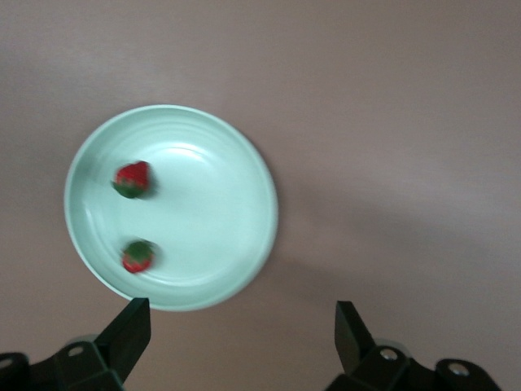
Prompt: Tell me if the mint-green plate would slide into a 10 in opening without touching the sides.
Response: yep

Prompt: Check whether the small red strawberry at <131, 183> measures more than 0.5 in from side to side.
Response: yep

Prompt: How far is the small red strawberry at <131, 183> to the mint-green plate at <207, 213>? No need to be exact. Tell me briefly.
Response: Close to 3 in.

